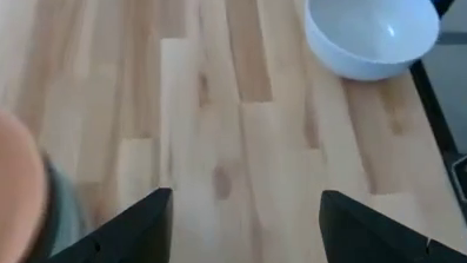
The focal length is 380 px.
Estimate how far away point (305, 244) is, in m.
0.371
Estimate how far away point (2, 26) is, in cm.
48.1
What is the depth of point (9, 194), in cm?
23.1
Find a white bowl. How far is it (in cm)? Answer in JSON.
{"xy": [372, 15], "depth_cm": 47.3}
